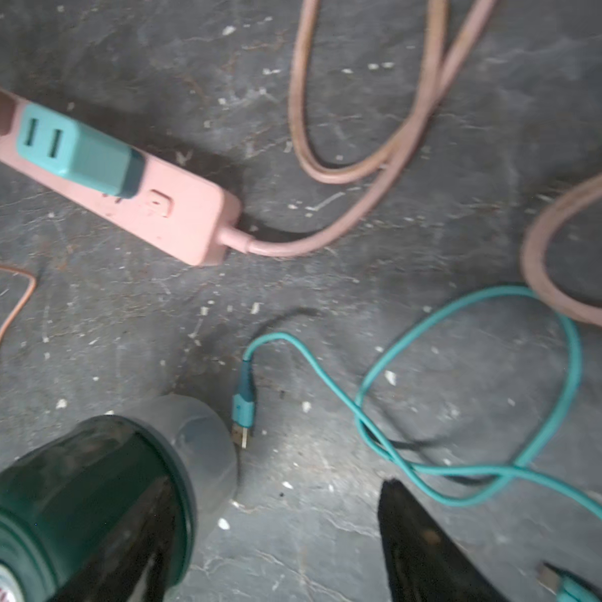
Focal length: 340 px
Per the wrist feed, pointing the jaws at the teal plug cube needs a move up.
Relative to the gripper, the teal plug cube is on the left.
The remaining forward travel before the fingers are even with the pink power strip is 0.126 meters.
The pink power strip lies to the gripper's left.
